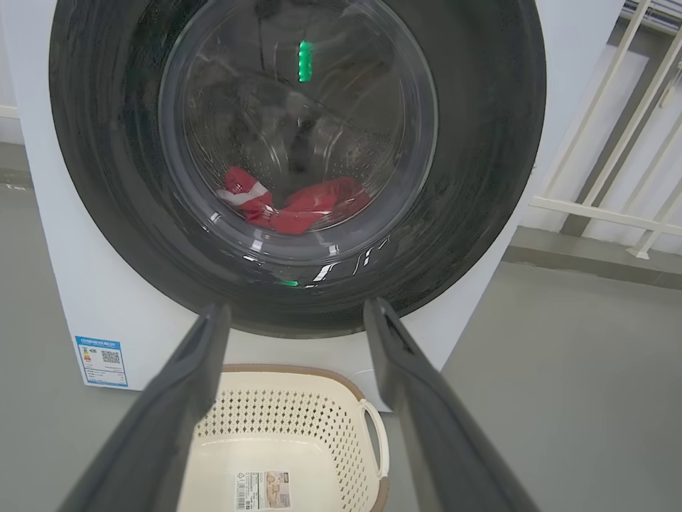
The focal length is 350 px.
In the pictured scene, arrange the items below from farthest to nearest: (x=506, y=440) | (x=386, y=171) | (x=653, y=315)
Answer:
(x=653, y=315)
(x=506, y=440)
(x=386, y=171)

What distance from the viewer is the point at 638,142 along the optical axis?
131.2 centimetres

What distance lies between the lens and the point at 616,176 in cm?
138.9

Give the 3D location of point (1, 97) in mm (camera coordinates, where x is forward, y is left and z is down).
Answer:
(878, 992, -465)

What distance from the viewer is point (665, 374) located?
3.140 feet

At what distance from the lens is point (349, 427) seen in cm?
51.7

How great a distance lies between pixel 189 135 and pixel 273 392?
388 millimetres

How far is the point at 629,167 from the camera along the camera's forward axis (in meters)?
1.370

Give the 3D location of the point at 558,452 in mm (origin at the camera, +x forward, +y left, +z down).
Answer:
(672, -399, 363)

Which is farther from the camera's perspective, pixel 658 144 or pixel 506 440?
pixel 658 144

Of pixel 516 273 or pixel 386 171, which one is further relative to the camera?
pixel 516 273

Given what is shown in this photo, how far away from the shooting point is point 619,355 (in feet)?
3.262

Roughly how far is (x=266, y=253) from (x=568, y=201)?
145.2 cm

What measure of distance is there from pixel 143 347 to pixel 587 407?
2.950ft

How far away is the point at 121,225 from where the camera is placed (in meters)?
0.359

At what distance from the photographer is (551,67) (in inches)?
14.51

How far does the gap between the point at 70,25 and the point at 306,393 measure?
1.727ft

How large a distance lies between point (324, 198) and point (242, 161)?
0.409ft

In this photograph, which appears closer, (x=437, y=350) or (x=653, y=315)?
(x=437, y=350)

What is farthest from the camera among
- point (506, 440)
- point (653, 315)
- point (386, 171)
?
point (653, 315)

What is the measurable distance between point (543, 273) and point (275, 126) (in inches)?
48.50

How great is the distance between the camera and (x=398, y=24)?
0.327 metres

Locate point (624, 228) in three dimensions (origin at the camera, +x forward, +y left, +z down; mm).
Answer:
(1535, -1183, -115)
